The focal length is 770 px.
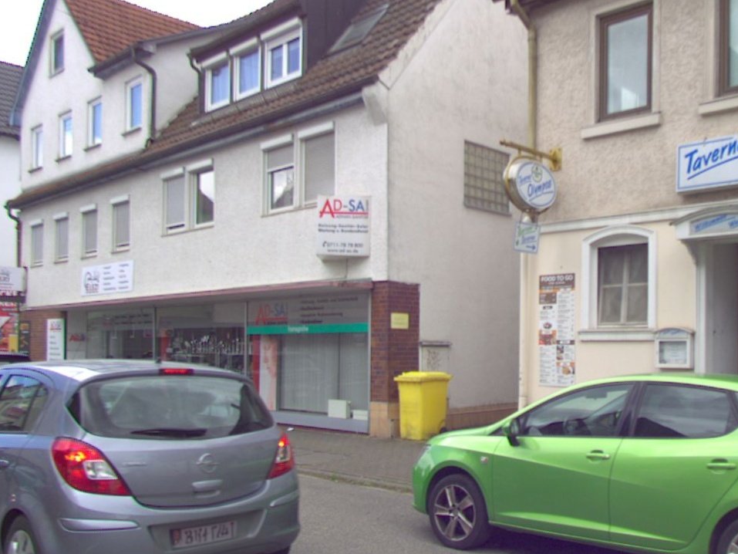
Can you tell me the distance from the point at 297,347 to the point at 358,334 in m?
1.94

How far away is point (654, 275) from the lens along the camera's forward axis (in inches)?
364

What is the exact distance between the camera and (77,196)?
22.7 m

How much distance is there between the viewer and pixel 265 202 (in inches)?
625

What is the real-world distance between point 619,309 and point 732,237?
1.71 m

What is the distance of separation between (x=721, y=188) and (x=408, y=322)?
5.84 m

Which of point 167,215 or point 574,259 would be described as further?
point 167,215

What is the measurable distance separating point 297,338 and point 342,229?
3.03m

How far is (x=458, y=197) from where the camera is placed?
14.1 meters

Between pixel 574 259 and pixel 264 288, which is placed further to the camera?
pixel 264 288

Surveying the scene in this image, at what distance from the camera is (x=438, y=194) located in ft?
45.2

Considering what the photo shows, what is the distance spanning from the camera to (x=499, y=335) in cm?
1477

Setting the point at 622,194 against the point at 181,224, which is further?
the point at 181,224

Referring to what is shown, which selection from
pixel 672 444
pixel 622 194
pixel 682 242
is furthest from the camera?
pixel 622 194

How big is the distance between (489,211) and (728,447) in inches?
413

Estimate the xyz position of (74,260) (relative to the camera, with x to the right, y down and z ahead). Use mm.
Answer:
(-8076, -392, 22615)

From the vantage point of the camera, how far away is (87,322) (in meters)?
22.1

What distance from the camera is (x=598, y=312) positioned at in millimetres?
9971

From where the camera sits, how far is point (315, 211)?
14.4 m

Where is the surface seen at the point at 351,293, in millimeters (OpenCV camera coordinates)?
(-301, 304, 14095)

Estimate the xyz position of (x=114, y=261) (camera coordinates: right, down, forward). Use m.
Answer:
(-6.43, -0.35, 20.76)

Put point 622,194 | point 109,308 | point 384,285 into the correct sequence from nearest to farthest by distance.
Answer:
point 622,194 → point 384,285 → point 109,308

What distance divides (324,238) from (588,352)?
5251 mm
